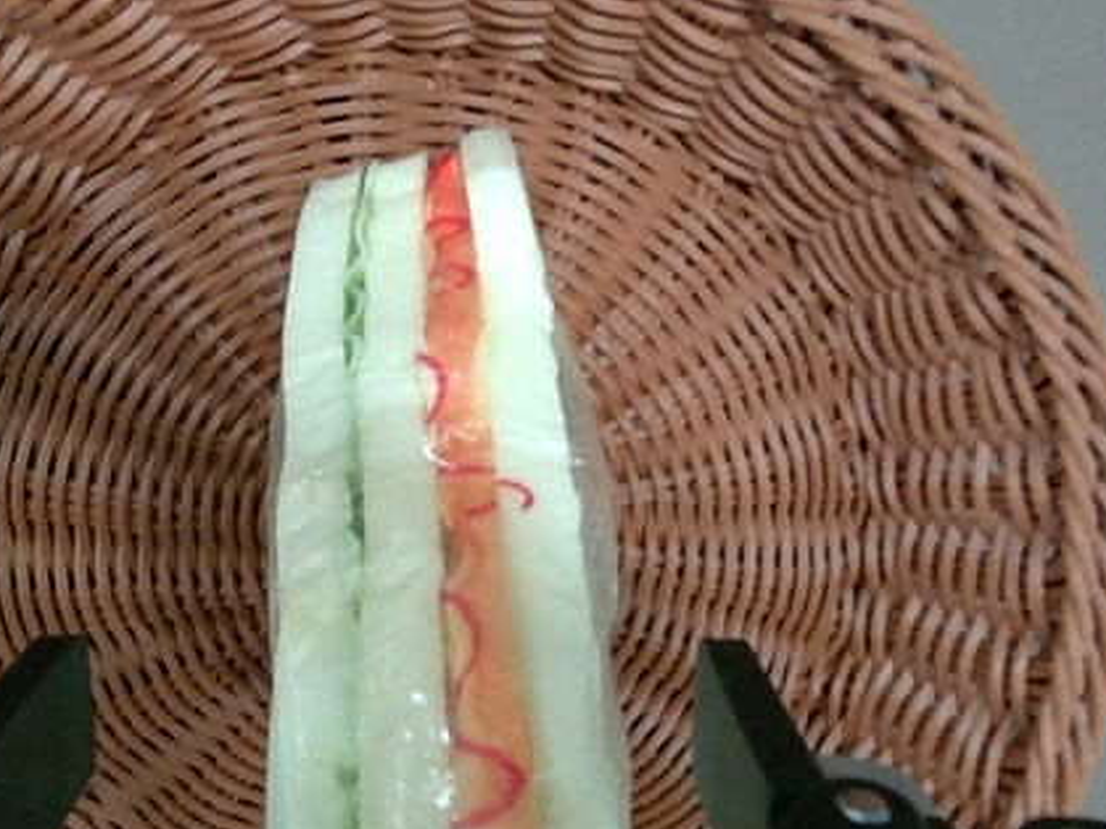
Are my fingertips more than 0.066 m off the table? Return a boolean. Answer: true
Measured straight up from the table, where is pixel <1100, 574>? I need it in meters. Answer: Measured up from the table, pixel <1100, 574> is at 0.057 m.
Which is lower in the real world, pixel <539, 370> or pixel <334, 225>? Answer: The one that's lower is pixel <334, 225>.
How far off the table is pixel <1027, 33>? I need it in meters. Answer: Measured up from the table, pixel <1027, 33> is at 0.000 m.
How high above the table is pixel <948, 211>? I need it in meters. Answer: Pixel <948, 211> is 0.053 m above the table.
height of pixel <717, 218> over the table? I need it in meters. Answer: Pixel <717, 218> is 0.016 m above the table.
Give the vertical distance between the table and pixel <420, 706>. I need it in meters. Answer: Pixel <420, 706> is 0.116 m above the table.
